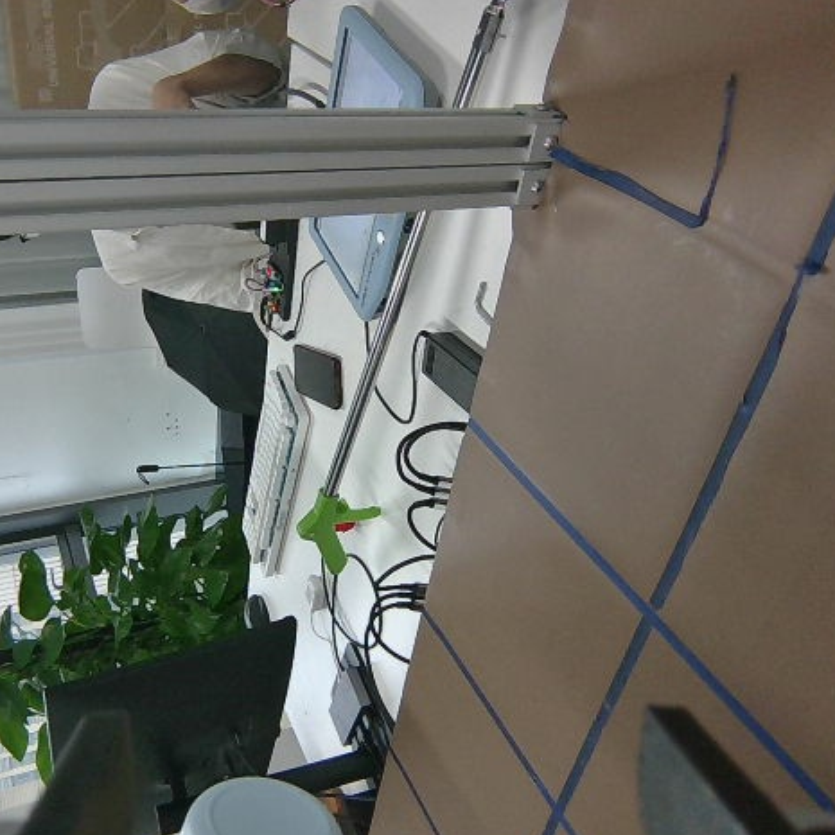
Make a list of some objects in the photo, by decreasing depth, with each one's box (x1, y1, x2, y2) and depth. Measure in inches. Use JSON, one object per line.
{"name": "white keyboard", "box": [242, 366, 309, 575], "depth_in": 52.2}
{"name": "black smartphone", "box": [293, 345, 343, 409], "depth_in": 48.2}
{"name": "green clamp", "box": [296, 490, 381, 575], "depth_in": 42.0}
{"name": "blue-framed tablet", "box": [311, 5, 440, 320], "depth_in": 38.8}
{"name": "black power adapter", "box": [422, 330, 483, 413], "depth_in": 33.2}

